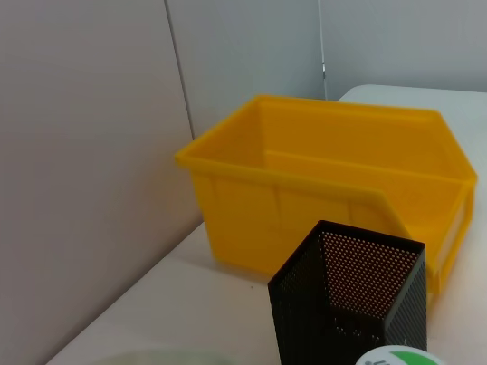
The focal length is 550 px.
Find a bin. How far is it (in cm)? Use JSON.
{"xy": [290, 163], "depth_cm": 56.5}
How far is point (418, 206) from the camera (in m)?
0.510
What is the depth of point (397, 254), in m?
0.346
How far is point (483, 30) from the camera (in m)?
0.788
